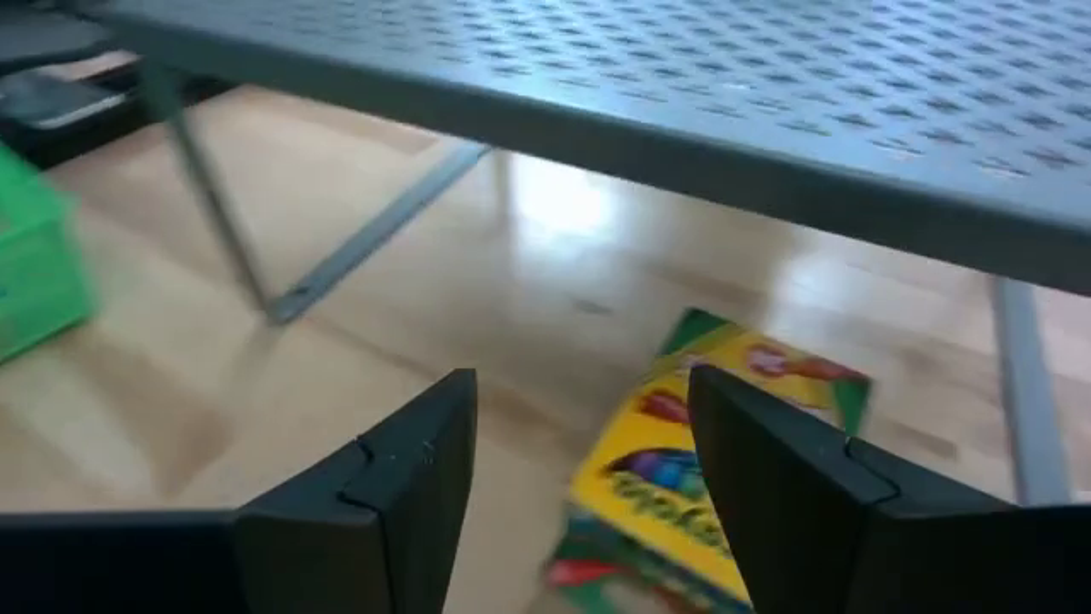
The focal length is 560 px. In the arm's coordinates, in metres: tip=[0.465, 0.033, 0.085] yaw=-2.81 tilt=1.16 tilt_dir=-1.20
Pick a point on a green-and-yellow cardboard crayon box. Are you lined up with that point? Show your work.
Green-and-yellow cardboard crayon box: pixel (638, 486)
Spot straight below the gripper: (601, 581)
Gap right in the image ≈ 0.013 m
Gap up in the image ≈ 0.019 m
Image right, in the arm's axes = (cos(yaw), sin(yaw)) = (cos(-2.81), sin(-2.81)) = (-0.946, -0.326)
Image up, in the arm's axes = (-sin(yaw), cos(yaw)) = (0.326, -0.946)
Move = gap right × image right + gap up × image up = 0.013 × (-0.946, -0.326) + 0.019 × (0.326, -0.946) = (-0.006, -0.022) m
Goal = tip + move = (0.465, 0.033) + (-0.006, -0.022) = (0.459, 0.011) m
Length of the move = √((-0.006)² + (-0.022)²) = 0.023 m
Lined up (within 0.02 m)? 0.023 ≥ 0.02, so no
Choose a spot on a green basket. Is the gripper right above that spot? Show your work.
Green basket: pixel (46, 304)
Spot straight below the gripper: (601, 581)
Gap right in the image ≈ -0.234 m
Gap up in the image ≈ 0.108 m
Image right, in the arm's axes = (cos(yaw), sin(yaw)) = (cos(-2.81), sin(-2.81)) = (-0.946, -0.326)
Image up, in the arm's axes = (-sin(yaw), cos(yaw)) = (0.326, -0.946)
Move = gap right × image right + gap up × image up = -0.234 × (-0.946, -0.326) + 0.108 × (0.326, -0.946) = (0.257, -0.026) m
Goal = tip + move = (0.465, 0.033) + (0.257, -0.026) = (0.722, 0.007) m
Length of the move = √(0.257² + (-0.026)²) = 0.258 m
Lined up (within 0.02 m)? 0.258 ≥ 0.02, so no
